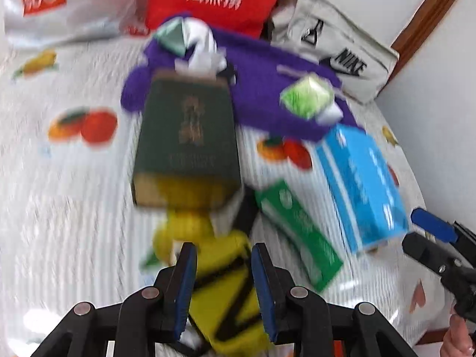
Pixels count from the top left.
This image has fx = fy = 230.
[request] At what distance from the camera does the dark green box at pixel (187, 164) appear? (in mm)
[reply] About 154 mm
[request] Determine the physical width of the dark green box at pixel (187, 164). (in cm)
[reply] About 7.4 cm
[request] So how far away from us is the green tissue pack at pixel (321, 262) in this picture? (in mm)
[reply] About 214 mm
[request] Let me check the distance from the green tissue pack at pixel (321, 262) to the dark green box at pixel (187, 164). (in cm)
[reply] About 16.8 cm
